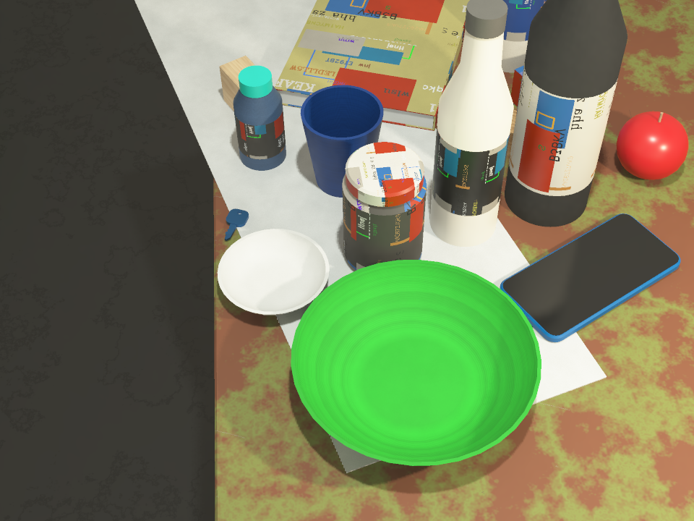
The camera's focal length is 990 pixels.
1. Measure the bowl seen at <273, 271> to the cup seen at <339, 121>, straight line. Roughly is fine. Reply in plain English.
roughly 163 mm
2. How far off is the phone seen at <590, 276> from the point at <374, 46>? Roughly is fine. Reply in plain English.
Approximately 354 mm.
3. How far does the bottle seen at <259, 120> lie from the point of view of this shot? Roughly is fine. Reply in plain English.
I'd say 901 mm.
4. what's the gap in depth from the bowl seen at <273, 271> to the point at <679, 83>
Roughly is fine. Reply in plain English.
The gap is 166 mm.
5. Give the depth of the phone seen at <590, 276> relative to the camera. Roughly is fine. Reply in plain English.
Roughly 849 mm from the viewpoint.
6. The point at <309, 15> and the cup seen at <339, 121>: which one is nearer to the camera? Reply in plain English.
The cup seen at <339, 121> is nearer the lens.
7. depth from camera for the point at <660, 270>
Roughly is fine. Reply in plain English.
852 mm or so.
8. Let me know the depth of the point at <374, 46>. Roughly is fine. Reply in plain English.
I'd say 1039 mm.
